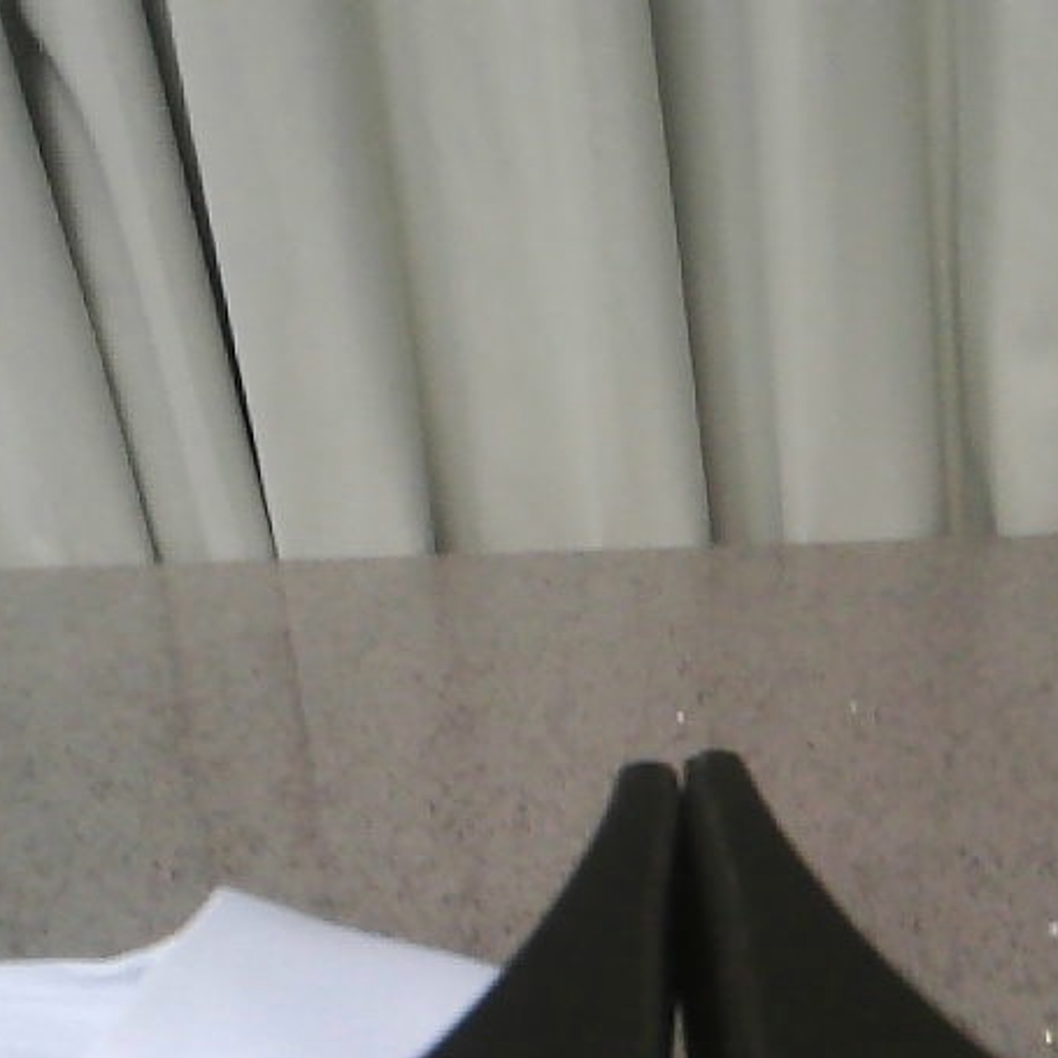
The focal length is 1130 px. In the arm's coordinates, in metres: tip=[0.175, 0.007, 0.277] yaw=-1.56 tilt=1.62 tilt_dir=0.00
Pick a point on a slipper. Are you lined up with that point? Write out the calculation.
Slipper: pixel (212, 1014)
Going straight down, the gripper lands: below the image
Offset right in the image ≈ -0.112 m
Offset up in the image ≈ 0.110 m
Image right, in the arm's axes = (cos(yaw), sin(yaw)) = (cos(-1.56), sin(-1.56)) = (0.011, -1.000)
Image up, in the arm's axes = (-sin(yaw), cos(yaw)) = (1.000, 0.011)
Move = offset right · image right + offset up · image up = -0.112 · (0.011, -1.000) + 0.110 · (1.000, 0.011) = (0.109, 0.113) m
Goal = tip + move = (0.175, 0.007) + (0.109, 0.113) = (0.284, 0.120) m
Distance to move = √(0.109² + 0.113²) = 0.157 m
Lined up (within 0.02 m)? 0.157 ≥ 0.02, so no
